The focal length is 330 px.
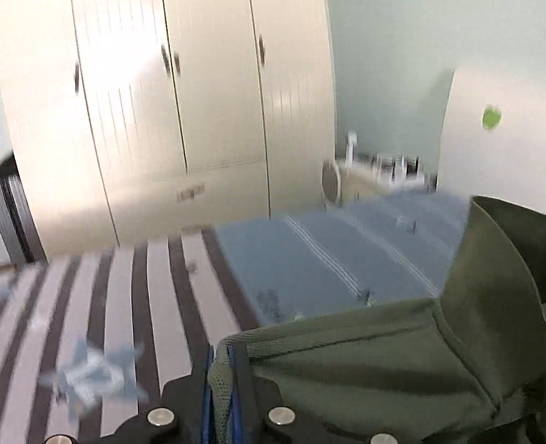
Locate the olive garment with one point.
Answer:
(389, 358)

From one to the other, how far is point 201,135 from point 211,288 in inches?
33.64

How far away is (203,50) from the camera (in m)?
1.225

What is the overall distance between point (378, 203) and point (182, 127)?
82.8 centimetres

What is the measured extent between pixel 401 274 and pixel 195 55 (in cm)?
111.7

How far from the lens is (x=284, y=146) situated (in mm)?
1526

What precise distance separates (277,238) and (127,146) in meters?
0.768

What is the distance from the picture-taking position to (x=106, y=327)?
56.0 centimetres

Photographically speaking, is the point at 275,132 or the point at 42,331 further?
the point at 275,132

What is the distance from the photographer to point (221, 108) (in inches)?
53.08

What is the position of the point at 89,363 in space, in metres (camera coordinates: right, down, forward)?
(-0.317, 0.240, 0.471)

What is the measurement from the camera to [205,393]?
86 millimetres

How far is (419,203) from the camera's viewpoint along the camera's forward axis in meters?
1.196

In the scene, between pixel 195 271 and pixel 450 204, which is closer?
pixel 195 271

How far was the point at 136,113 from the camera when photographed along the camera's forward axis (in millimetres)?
1206

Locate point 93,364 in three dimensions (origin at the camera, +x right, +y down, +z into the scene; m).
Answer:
(-0.309, 0.241, 0.471)

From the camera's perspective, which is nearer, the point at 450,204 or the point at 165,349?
the point at 165,349

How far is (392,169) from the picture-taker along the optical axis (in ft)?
4.596
